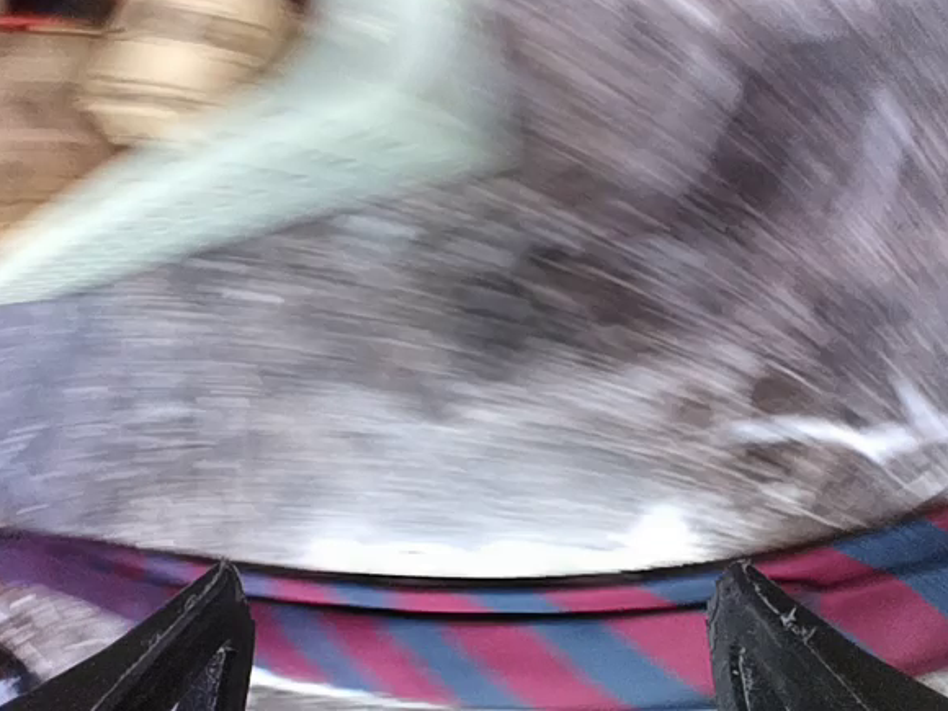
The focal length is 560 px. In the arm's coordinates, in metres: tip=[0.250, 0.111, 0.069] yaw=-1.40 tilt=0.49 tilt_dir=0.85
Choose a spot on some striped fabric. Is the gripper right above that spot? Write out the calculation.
Striped fabric: pixel (921, 589)
Spot straight below the gripper: (551, 488)
Error right in the picture ≈ 0.114 m
Error up in the picture ≈ -0.028 m
Picture right, in the arm's axes = (cos(yaw), sin(yaw)) = (cos(-1.40), sin(-1.40)) = (0.170, -0.985)
Picture up, in the arm's axes = (-sin(yaw), cos(yaw)) = (0.985, 0.170)
Move = error right * picture right + error up * picture up = 0.114 * (0.170, -0.985) + (-0.028) * (0.985, 0.170) = (-0.008, -0.117) m
New position = tip + move = (0.250, 0.111) + (-0.008, -0.117) = (0.242, -0.006) m
Distance to move = sqrt((-0.008)^2 + (-0.117)^2) = 0.117 m
Lined up (within 0.02 m)? 0.117 >= 0.02, so no
